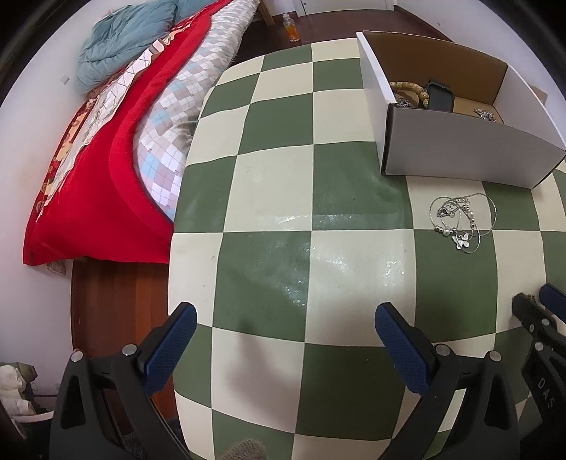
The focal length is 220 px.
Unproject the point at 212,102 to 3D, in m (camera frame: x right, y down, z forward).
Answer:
(-0.098, -0.186, 0.238)

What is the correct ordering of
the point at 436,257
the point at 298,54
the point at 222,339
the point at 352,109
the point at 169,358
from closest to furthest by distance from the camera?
the point at 169,358 < the point at 436,257 < the point at 222,339 < the point at 352,109 < the point at 298,54

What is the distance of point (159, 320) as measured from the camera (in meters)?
0.677

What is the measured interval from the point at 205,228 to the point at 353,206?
123mm

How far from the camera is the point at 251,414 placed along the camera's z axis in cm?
12.6

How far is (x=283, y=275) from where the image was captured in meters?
0.149

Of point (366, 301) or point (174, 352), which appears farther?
point (366, 301)

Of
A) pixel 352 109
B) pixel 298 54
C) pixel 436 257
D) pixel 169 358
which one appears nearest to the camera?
pixel 169 358

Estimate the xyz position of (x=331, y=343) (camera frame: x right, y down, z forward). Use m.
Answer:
(0.030, 0.066, 0.127)

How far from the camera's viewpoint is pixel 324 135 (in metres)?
0.170

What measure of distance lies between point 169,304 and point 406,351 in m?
0.186

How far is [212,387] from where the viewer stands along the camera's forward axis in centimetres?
14.0

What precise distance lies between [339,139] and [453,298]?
0.152 metres

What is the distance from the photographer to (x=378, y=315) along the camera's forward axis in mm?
102

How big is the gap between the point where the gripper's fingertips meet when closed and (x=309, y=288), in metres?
0.020

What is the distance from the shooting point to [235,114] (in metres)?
0.213

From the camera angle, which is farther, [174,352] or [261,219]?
[261,219]

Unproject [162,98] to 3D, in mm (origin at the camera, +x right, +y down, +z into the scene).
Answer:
(-197, -229, 252)

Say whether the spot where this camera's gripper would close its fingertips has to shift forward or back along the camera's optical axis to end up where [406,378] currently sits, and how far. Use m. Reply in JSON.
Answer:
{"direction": "back", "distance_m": 0.065}

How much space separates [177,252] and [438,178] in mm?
231

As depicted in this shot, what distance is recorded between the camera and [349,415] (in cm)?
10.8

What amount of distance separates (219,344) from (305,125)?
200 mm

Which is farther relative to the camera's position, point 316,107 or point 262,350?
point 316,107

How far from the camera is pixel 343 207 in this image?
14.9 cm

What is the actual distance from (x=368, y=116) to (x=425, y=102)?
0.056m

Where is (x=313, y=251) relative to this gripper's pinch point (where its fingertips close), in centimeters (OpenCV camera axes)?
(2.0, -2.8, 1.7)

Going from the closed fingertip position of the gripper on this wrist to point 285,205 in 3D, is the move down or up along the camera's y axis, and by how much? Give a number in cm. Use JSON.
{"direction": "up", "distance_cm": 6.2}
